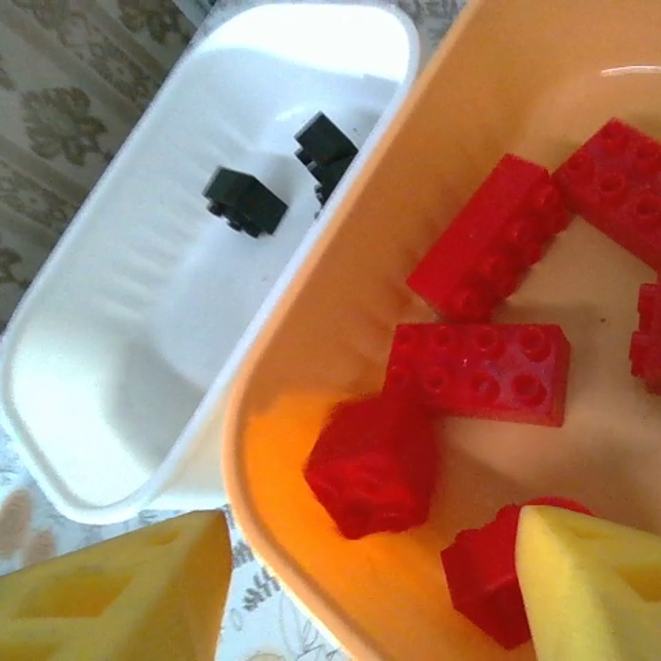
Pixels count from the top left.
Okay, so there's the white tray seen at [103, 413]. Is the orange tray seen at [267, 455] closer to the camera than that, or farther? Answer: closer
In image coordinates, is the orange tray seen at [267, 455] located right or left of the white tray seen at [103, 413]? Answer: right
